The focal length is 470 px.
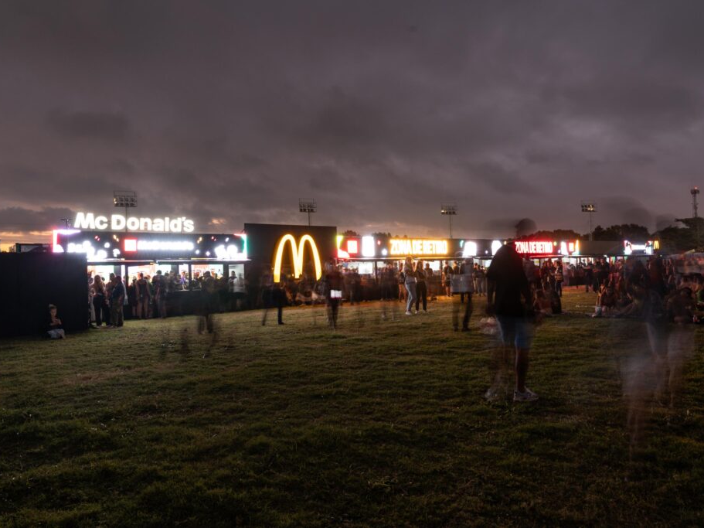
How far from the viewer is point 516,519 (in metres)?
3.32

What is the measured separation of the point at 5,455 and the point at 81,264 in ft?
42.0

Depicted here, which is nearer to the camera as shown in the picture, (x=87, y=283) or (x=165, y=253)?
(x=87, y=283)

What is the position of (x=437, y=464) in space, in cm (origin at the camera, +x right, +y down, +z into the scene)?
(77, 180, 423)

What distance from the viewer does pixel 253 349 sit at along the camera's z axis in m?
10.4

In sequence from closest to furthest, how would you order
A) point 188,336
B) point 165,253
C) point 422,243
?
1. point 188,336
2. point 165,253
3. point 422,243

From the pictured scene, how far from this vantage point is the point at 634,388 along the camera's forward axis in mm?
6542

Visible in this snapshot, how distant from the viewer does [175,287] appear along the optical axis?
70.4 feet

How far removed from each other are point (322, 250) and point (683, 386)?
23.0m

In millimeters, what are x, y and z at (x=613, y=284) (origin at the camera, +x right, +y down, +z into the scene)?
(8863, 712, 16176)

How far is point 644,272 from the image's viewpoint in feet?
24.4

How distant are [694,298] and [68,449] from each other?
55.4 feet

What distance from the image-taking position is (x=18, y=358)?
10287 mm

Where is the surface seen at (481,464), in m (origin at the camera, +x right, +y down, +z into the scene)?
(1.14, 1.78, 4.18)

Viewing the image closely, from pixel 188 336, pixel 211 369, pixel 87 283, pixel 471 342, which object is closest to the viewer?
pixel 211 369

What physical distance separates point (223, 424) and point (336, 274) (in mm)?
8727

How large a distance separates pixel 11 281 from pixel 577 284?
3262 centimetres

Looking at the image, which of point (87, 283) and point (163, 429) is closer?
point (163, 429)

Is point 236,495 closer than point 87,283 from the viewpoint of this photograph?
Yes

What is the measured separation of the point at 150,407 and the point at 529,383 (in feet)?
17.4

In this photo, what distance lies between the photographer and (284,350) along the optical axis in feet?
33.3

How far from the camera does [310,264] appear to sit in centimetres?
2800

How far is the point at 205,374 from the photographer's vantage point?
26.0ft
